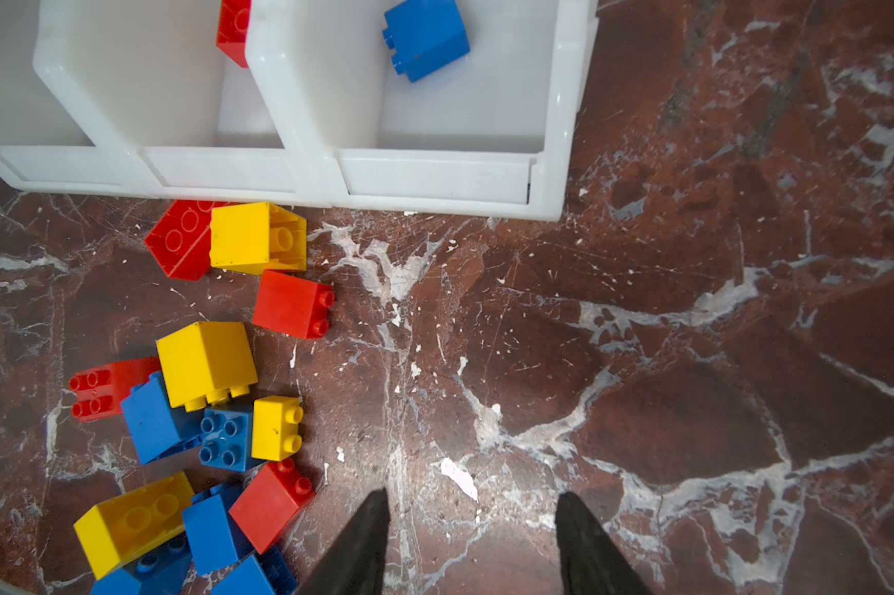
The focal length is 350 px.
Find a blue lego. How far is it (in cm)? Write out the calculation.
Position in the image: (424, 33)
Edges: (389, 48), (462, 22)
Size in the image = √((462 − 389)² + (48 − 22)²) = 77 px
Actual size ≈ 4.3 cm
Distance from the camera = focal length × actual size ÷ size in the image = 350 × 4.3 ÷ 77 = 19.5 cm
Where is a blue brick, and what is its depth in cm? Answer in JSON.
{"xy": [219, 543], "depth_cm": 20.6}
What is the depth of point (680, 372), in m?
0.17
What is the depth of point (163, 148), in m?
0.19
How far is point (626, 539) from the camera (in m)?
0.17
